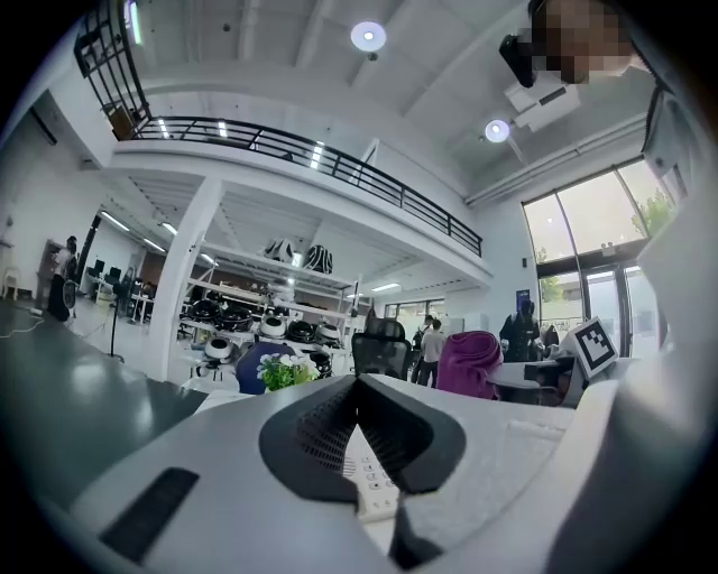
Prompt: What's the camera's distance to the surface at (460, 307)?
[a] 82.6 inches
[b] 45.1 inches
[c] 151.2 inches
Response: c

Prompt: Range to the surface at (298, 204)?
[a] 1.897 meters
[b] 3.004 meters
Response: a

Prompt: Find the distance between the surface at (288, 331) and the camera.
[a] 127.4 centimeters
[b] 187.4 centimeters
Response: b

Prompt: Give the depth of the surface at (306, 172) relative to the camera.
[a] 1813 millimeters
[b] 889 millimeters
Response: a

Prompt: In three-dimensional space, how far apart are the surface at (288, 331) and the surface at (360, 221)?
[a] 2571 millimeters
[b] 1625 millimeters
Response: b

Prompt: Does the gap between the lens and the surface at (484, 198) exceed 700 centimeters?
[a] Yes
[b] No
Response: b

